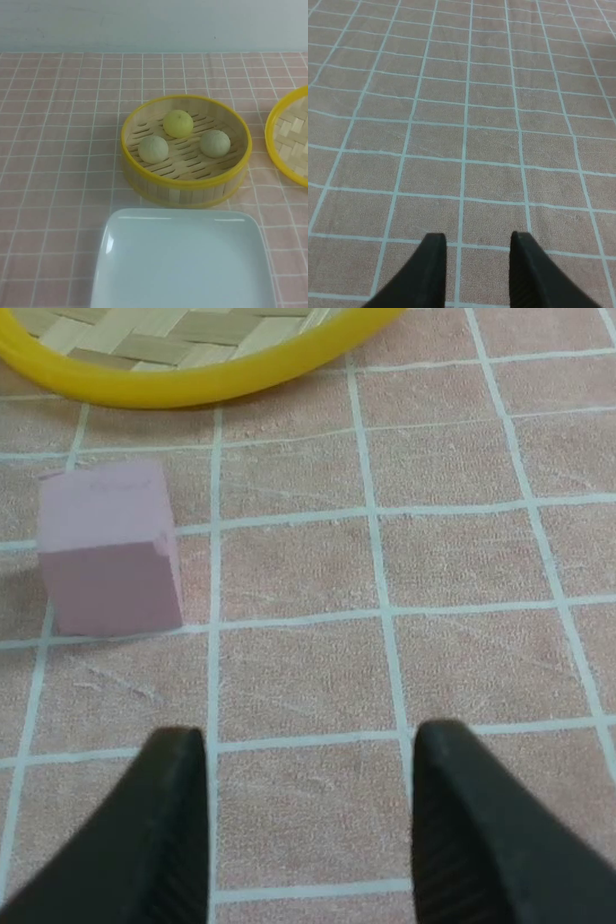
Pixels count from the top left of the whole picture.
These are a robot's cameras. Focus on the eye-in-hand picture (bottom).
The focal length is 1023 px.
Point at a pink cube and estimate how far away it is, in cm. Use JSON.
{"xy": [109, 550], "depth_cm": 26.6}
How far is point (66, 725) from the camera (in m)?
0.267
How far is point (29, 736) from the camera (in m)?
0.266
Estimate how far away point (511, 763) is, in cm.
24.7
